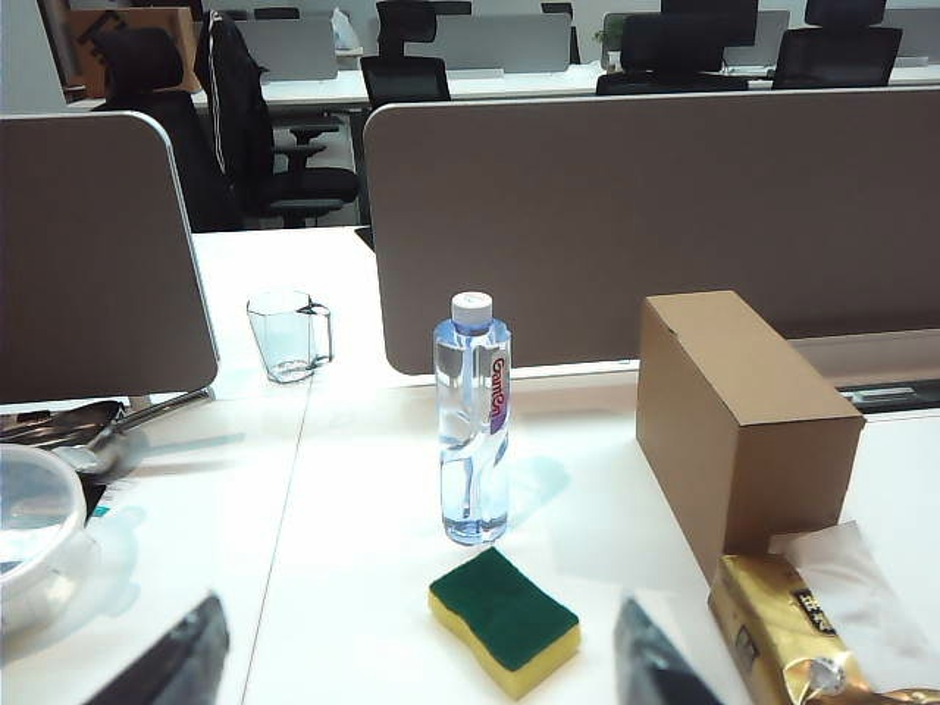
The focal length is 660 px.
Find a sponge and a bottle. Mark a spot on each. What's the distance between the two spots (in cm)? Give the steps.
Sponge: at (520, 635), depth ≈ 48.9 cm
Bottle: at (472, 341), depth ≈ 52.0 cm
Gap in the image plane ≈ 21.9 cm
Depth gap = 52.0 − 48.9 = 3.1 cm
Distance = √(gap in the image plane² + depth gap²) = √(21.9² + 3.1²) = 22.1 cm
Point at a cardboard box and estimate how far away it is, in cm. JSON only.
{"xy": [749, 439], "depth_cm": 47.5}
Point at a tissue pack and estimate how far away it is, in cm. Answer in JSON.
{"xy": [790, 657], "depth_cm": 43.5}
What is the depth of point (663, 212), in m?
0.78
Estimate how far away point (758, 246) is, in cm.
81.3
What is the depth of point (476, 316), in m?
0.52
